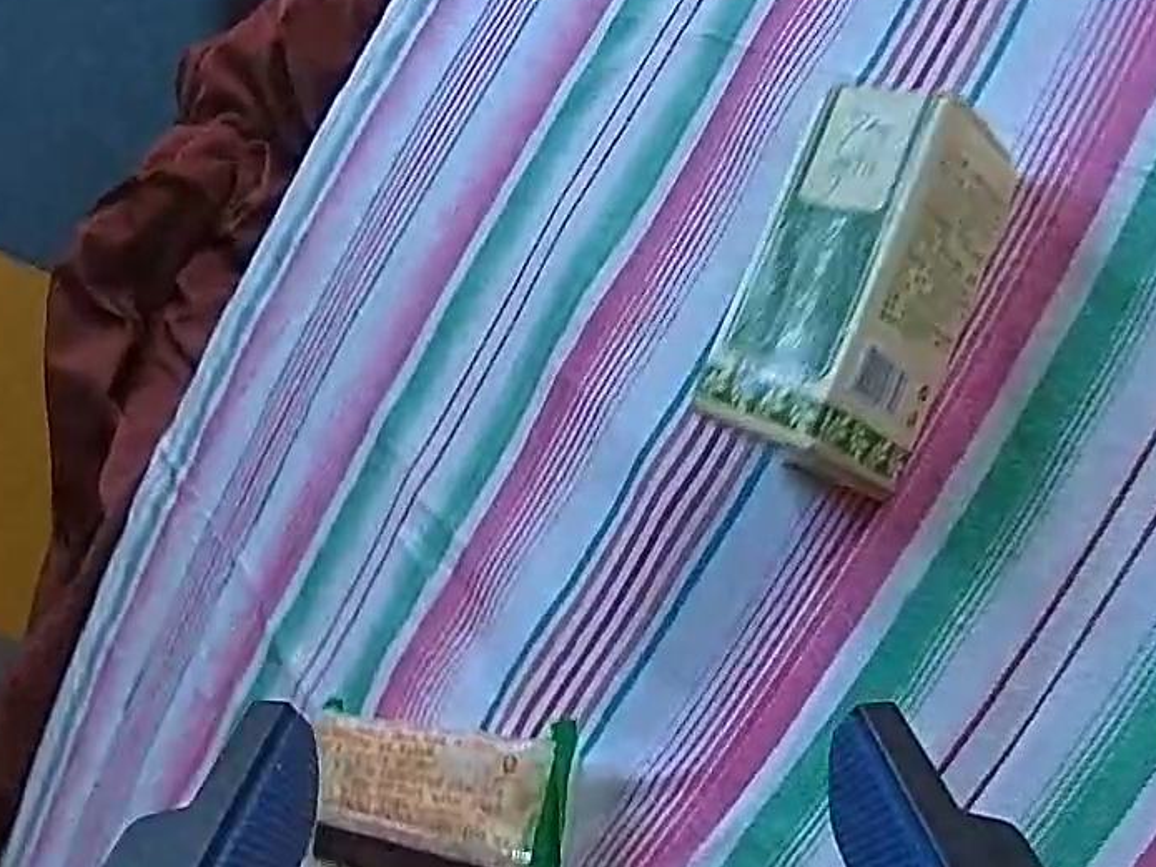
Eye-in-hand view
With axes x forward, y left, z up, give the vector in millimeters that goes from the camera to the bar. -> (220, 30, -88)
